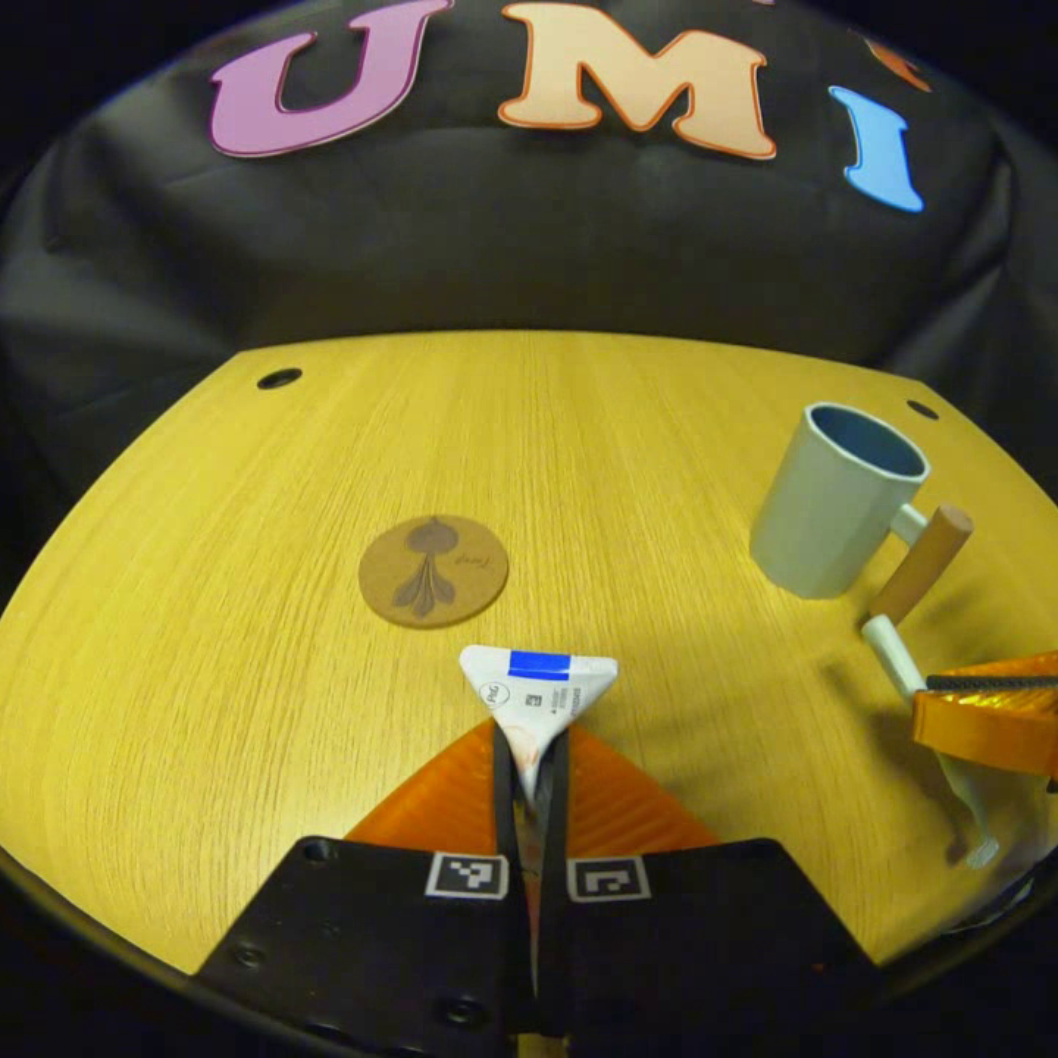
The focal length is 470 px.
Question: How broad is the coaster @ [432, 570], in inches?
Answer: 3.3 inches

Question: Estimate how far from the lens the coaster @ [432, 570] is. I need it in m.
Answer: 0.250 meters

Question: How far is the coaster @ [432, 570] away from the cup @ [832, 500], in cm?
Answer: 21.4 centimeters

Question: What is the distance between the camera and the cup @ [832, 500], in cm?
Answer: 20.1 centimeters

